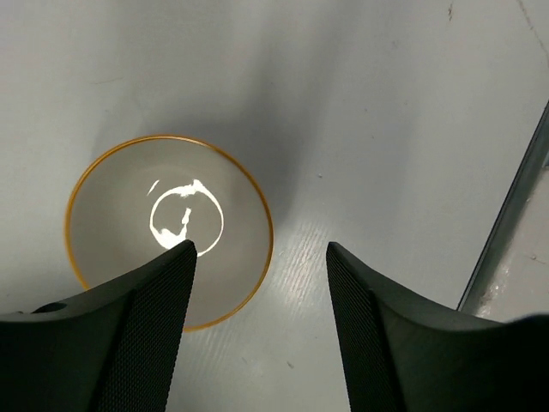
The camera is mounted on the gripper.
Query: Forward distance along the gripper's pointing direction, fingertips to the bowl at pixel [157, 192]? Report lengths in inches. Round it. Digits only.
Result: 3
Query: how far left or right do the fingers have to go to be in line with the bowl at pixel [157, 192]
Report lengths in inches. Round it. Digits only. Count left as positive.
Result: 3
